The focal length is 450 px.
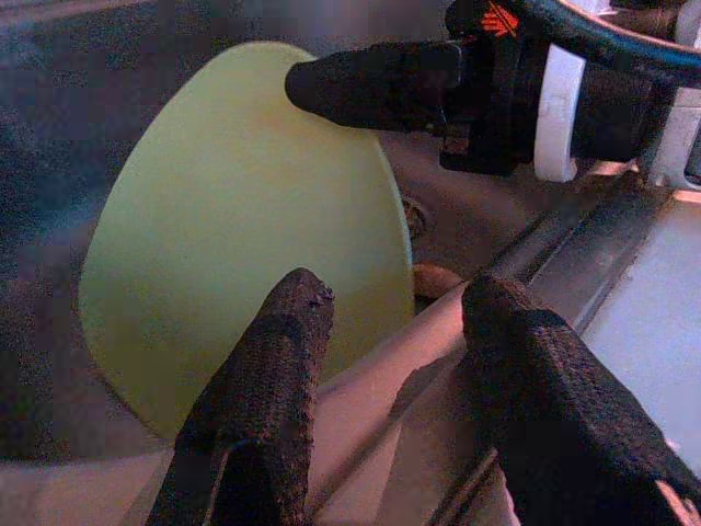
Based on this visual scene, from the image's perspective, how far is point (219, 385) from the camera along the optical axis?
67mm

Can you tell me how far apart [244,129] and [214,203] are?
3.8cm

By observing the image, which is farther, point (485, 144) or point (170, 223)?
point (170, 223)

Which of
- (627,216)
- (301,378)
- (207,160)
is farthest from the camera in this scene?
(207,160)

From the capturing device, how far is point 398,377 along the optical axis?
108 millimetres

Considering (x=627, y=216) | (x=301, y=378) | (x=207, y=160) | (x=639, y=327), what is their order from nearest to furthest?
(x=301, y=378), (x=639, y=327), (x=627, y=216), (x=207, y=160)

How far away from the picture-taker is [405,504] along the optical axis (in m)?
0.08

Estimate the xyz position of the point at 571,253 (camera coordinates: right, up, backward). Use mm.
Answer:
(73, 4, -152)

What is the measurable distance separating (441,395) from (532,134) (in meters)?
0.09

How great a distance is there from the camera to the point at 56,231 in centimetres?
34.8

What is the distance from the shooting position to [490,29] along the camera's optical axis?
12.6cm

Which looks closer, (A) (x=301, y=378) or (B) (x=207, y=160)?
(A) (x=301, y=378)

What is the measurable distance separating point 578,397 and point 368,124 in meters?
0.13

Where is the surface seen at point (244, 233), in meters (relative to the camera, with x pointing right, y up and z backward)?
(-0.051, 0.014, -0.201)

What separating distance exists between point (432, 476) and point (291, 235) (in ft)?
0.40

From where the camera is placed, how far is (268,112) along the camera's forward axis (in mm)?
189

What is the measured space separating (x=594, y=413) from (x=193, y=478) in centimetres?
5.4

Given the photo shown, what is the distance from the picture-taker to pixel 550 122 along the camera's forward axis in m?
0.13

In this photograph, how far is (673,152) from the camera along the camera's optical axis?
0.14m

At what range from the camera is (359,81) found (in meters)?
0.16

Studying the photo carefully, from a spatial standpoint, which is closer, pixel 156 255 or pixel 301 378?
pixel 301 378

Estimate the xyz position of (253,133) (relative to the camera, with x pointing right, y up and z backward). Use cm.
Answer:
(-4.6, 5.8, -19.5)

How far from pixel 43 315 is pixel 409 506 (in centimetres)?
33.3
